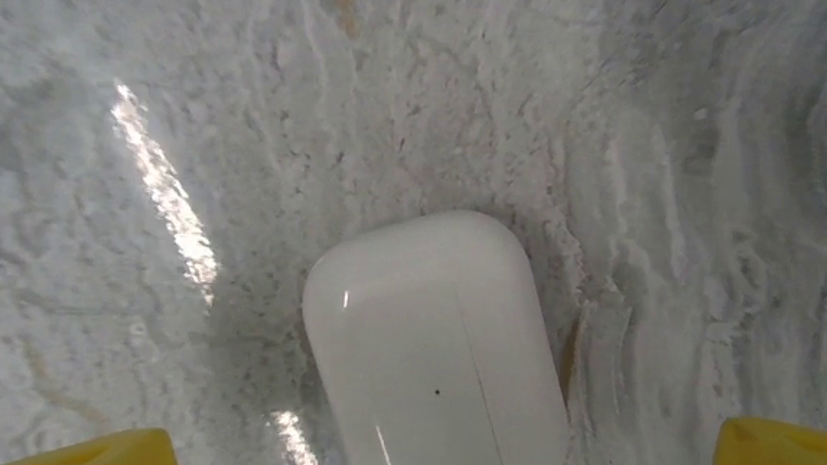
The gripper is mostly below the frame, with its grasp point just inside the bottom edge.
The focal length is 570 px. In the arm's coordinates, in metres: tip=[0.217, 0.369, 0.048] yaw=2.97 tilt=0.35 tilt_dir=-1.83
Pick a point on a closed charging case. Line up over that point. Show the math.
Closed charging case: pixel (435, 366)
Spot straight below the gripper: (443, 415)
Error right in the picture ~ -0.002 m
Error up in the picture ~ 0.010 m
Picture right, in the arm's axes = (cos(yaw), sin(yaw)) = (cos(2.97), sin(2.97)) = (-0.985, 0.171)
Picture up, in the arm's axes = (-sin(yaw), cos(yaw)) = (-0.171, -0.985)
Move = error right * picture right + error up * picture up = -0.002 * (-0.985, 0.171) + 0.010 * (-0.171, -0.985) = (0.000, -0.010) m
New position = tip + move = (0.217, 0.369) + (0.000, -0.010) = (0.217, 0.359) m
Distance to move = sqrt(0.000**2 + (-0.010)**2) = 0.010 m
Lined up before the move (within 0.02 m)? 0.010 < 0.02, so yes
